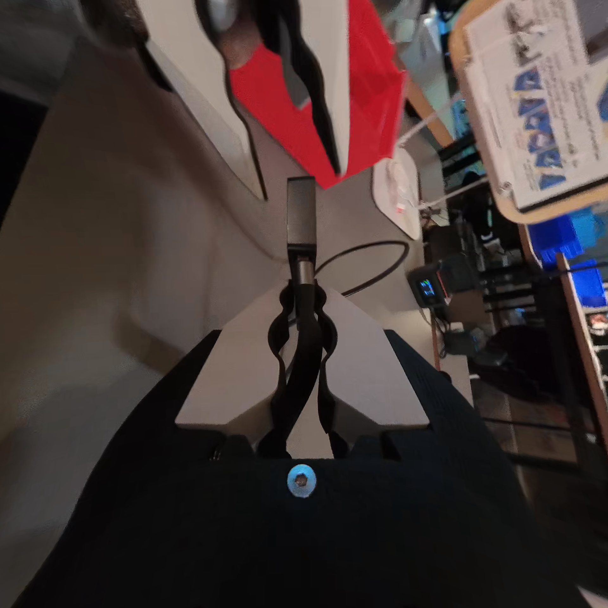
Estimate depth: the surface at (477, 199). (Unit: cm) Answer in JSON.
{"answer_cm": 216.6}
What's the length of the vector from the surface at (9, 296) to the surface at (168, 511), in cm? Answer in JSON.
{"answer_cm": 18.7}
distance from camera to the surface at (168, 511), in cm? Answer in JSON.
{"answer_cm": 4.6}
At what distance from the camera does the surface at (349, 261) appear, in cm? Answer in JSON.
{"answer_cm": 37.7}
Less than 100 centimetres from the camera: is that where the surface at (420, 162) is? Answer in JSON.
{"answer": true}
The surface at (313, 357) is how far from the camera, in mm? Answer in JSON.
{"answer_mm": 91}
